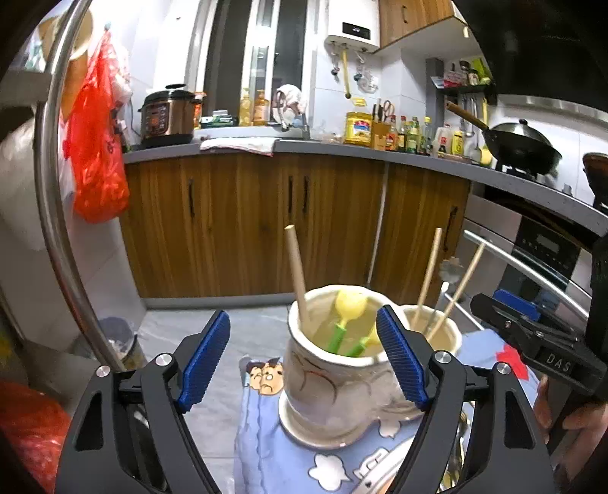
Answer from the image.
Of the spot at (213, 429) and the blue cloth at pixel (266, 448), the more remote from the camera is the spot at (213, 429).
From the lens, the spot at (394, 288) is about 99.0 centimetres away.
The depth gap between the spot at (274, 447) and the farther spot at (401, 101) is 95.3 centimetres.
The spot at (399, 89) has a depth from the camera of 111.0 centimetres.
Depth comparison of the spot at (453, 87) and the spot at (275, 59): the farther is the spot at (275, 59).
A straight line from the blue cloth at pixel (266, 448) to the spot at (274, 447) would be 0.8 centimetres long.
